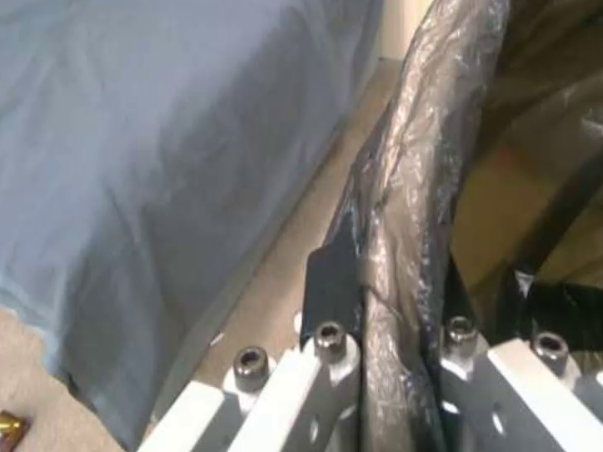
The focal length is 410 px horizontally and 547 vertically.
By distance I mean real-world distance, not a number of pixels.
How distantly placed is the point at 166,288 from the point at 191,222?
0.059m

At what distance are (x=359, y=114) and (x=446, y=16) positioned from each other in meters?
0.798

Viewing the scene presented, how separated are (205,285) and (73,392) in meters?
0.159

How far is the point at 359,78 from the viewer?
2.452ft

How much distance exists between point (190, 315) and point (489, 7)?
1.465 feet

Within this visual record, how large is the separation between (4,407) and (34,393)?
43mm

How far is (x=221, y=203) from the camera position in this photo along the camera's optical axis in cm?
49.7

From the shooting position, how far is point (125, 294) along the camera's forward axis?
409mm

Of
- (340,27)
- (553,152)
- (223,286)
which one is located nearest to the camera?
(553,152)

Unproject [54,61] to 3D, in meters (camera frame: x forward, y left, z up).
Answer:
(0.551, 0.315, 0.159)

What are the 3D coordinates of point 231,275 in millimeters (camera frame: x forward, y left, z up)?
(554, 91, -50)

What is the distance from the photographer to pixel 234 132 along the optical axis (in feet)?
1.611

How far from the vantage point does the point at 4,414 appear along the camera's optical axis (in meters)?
0.636

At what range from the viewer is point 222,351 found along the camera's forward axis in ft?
2.054

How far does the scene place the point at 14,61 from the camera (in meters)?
0.567

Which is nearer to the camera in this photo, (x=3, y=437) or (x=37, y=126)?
(x=37, y=126)

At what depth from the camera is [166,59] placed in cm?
50.9

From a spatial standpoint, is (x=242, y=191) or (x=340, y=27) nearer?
(x=242, y=191)

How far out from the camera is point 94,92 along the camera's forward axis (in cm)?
48.9

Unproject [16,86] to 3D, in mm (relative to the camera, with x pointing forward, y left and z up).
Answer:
(524, 344, 126)

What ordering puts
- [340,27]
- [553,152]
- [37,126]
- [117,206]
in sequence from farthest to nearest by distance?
[340,27] > [37,126] > [117,206] > [553,152]

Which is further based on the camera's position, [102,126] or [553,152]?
[102,126]

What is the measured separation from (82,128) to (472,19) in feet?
1.431
